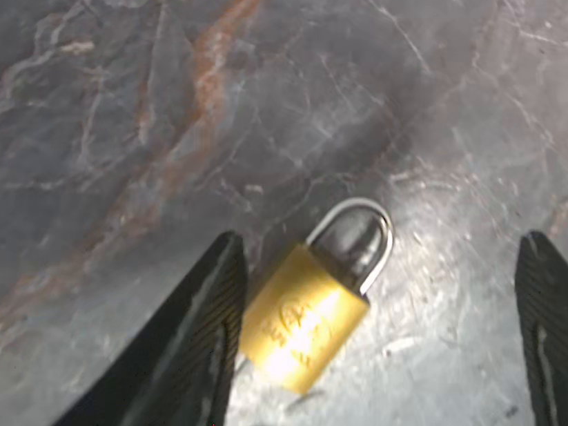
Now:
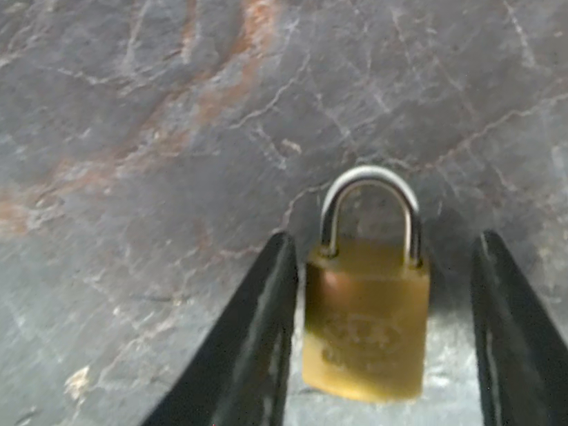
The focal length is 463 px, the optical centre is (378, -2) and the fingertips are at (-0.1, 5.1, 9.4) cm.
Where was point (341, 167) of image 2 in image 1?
[300, 194]
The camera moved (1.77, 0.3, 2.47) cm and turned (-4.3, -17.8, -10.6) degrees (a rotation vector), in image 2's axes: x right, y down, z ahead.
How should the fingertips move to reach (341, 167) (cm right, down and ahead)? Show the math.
Same point in image 1: (300, 194)
Lens distortion: small
With the camera's turn undone = (300, 194) rotated by (4.3, 17.8, 10.6) degrees = (414, 148)
Shift in x = 414 − 341 = 73 px
Pixels from centre = 414 − 378 = 36 px
Depth = (focal length × move right − pixels from centre × move ahead) / shift = (463 × 1.77 − 36 × 2.47) / 73 = (819.51 − 88.92) / 73 = 730.59 / 73 = 10.0 cm
Right of the camera ≈ -0.8 cm
Down from the camera ≈ 3.4 cm
Offset = (right, down, depth) − fingertips = (-0.8, 3.4, 10.0) − (-0.1, 5.1, 9.4) = (-0.7, -1.7, 0.6) cm
Between the fingers? maybe
